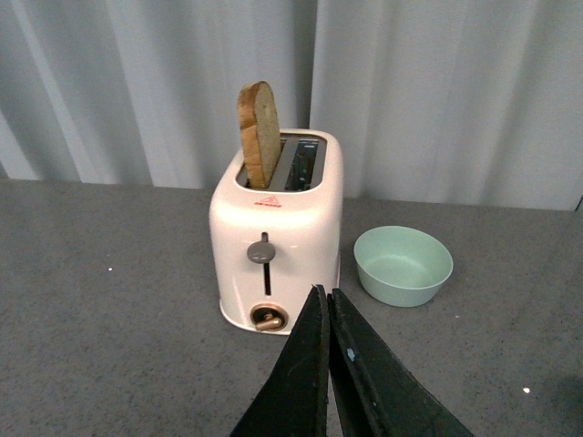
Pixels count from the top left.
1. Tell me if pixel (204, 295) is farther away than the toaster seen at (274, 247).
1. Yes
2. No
1. Yes
